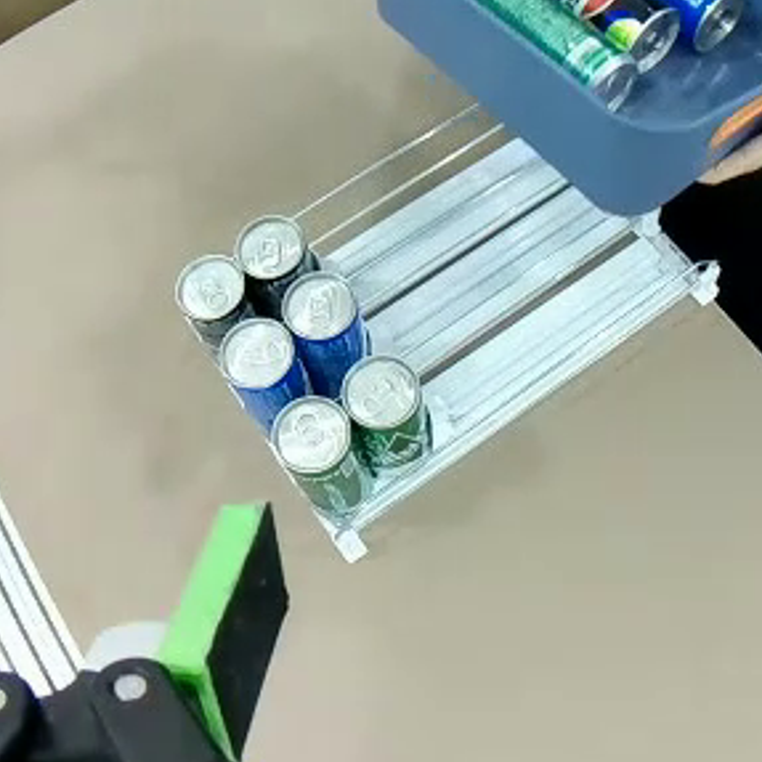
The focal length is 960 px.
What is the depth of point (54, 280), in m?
0.807
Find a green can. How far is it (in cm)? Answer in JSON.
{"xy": [529, 6], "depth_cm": 58.8}
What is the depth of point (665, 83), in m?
0.613
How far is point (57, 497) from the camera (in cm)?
71.7
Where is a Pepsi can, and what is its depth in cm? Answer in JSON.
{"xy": [264, 370], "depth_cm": 62.2}
